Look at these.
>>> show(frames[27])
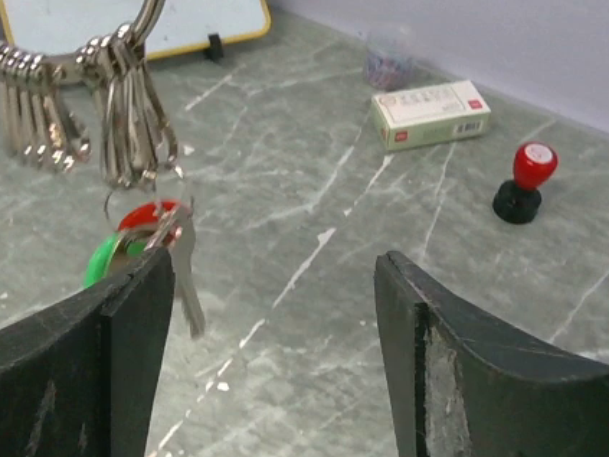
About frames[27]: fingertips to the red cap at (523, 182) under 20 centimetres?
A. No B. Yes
A. No
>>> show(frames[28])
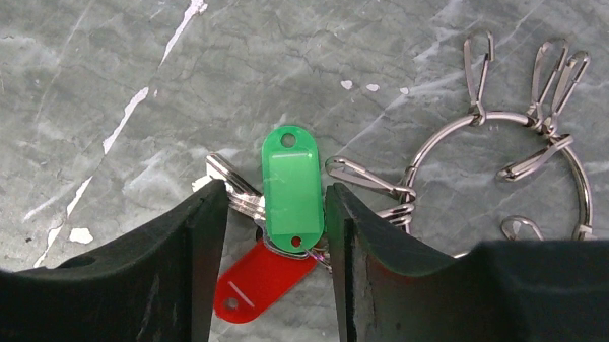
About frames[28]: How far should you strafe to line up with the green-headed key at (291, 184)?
0.3 centimetres right
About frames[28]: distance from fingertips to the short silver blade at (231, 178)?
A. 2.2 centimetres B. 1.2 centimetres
A. 2.2 centimetres
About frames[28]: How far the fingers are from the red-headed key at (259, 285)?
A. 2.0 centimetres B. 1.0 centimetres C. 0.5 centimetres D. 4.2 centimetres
D. 4.2 centimetres
